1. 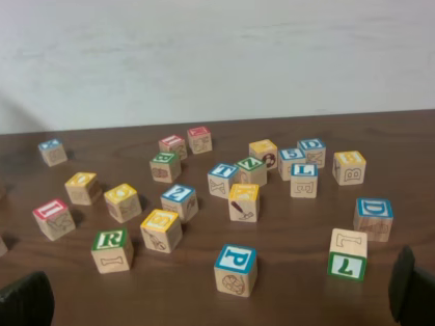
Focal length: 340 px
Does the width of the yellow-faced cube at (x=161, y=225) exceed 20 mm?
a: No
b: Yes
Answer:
b
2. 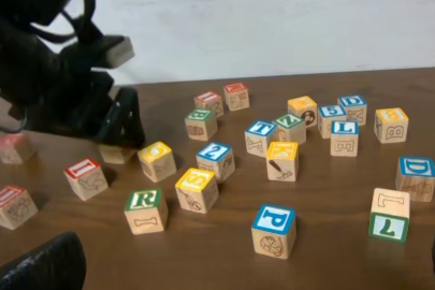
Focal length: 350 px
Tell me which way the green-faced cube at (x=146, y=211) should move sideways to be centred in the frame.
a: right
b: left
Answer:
a
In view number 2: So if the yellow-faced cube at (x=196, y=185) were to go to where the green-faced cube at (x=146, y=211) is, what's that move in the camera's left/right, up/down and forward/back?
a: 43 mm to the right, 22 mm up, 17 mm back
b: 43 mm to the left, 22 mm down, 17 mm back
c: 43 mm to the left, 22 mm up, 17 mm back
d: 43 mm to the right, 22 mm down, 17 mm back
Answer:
b
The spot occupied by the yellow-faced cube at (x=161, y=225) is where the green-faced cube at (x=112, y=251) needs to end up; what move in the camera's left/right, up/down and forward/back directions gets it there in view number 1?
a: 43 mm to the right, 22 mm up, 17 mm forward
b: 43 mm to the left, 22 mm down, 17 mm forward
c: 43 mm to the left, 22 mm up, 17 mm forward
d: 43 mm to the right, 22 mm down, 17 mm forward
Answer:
a
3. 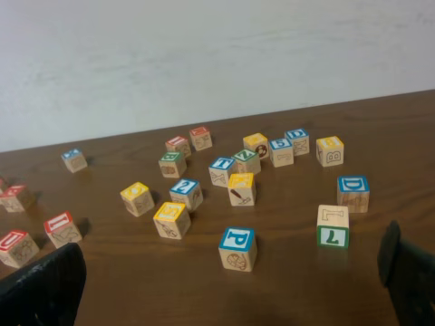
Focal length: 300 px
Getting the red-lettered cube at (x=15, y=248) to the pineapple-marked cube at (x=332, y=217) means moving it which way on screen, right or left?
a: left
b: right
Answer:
b
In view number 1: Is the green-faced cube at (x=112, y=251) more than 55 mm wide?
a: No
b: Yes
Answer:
a
